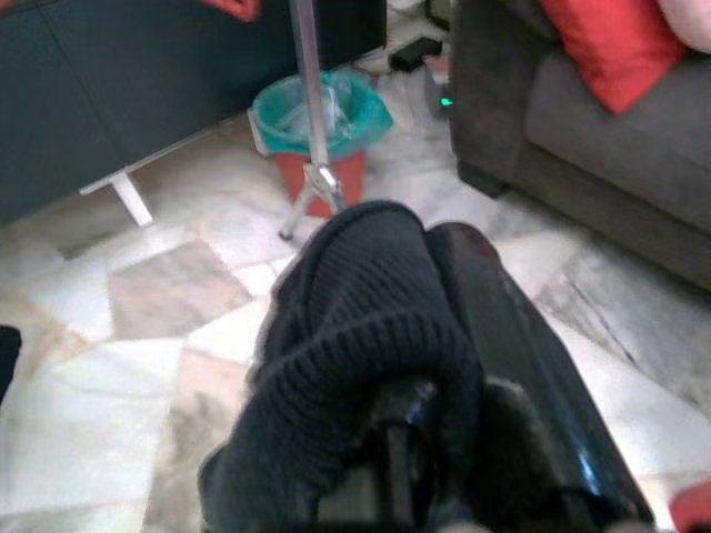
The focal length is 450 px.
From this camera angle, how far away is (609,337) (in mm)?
870

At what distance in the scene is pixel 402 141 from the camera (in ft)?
4.26

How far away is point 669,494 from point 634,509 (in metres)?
0.83

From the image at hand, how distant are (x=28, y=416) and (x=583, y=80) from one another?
115.0 centimetres

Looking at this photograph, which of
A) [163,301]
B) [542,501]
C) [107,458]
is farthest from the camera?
[163,301]

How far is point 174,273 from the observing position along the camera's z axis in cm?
102.8

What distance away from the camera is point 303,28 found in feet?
1.91

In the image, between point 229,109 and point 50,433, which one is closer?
point 50,433

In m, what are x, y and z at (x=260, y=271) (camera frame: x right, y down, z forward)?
(-0.220, 0.028, 1.018)

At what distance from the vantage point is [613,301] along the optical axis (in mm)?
919

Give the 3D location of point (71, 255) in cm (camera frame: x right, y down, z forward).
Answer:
(-69.0, -0.6, 108.2)

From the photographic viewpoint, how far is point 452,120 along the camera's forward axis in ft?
3.47

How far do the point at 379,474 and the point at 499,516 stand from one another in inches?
0.94

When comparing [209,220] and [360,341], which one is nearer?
[360,341]

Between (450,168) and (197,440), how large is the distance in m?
0.88

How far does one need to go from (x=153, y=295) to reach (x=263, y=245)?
0.26m

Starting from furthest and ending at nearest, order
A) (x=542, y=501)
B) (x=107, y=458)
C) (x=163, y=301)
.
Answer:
(x=163, y=301)
(x=107, y=458)
(x=542, y=501)

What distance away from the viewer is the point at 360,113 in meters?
0.96

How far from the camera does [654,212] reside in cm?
81.2

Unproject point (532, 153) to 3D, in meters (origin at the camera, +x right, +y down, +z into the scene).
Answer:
(0.360, -0.217, 0.934)

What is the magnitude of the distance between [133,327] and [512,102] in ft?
2.96

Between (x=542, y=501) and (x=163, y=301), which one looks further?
(x=163, y=301)

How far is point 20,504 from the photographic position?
0.74 metres
